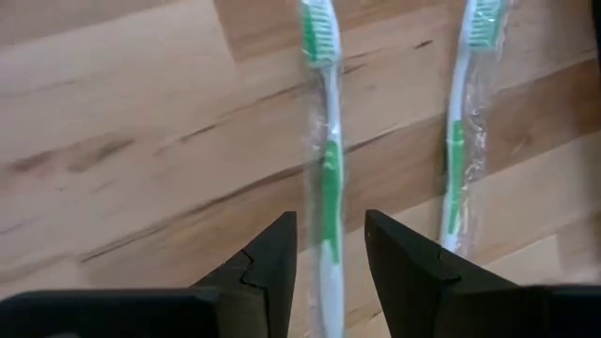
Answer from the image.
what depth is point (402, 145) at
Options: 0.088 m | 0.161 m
0.161 m

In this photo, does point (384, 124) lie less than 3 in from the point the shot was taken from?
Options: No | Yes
No

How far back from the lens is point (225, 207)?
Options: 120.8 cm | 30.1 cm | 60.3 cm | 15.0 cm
15.0 cm

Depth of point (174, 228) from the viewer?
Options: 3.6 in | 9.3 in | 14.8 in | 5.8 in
5.8 in

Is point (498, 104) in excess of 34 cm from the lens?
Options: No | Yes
No

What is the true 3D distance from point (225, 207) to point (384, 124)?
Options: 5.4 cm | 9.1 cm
9.1 cm

